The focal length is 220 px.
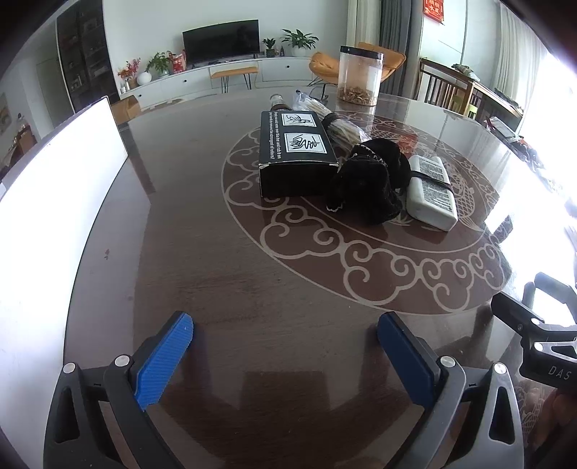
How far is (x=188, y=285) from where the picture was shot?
129mm

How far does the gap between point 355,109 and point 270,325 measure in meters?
0.378

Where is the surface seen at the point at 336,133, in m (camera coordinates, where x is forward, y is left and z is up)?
(0.209, -0.057, 0.124)

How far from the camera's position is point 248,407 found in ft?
0.291

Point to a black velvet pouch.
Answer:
(368, 184)

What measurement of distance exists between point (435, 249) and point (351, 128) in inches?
5.76

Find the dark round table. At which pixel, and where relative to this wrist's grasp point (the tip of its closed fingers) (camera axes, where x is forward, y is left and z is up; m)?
(216,253), offset (0.012, 0.044, 0.033)

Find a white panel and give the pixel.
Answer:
[54, 202]

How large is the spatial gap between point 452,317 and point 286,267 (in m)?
0.118

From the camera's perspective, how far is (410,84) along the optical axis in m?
1.648

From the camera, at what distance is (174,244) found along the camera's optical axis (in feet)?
0.484

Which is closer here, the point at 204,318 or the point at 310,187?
the point at 204,318

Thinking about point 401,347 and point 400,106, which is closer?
point 401,347

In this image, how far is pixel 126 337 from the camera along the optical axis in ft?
0.347

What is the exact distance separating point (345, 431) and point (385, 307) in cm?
7.4

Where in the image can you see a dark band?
(431,178)

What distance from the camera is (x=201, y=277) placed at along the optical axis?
13.2cm

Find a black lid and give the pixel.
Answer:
(362,52)

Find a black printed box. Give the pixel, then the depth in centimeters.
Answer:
(294, 152), 15.1 centimeters

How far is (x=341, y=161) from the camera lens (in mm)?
207

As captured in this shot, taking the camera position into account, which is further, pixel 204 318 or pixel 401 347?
pixel 204 318

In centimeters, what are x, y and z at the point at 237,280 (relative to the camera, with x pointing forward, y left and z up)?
(13.1, 2.8, -1.8)

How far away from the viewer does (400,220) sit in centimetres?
15.9
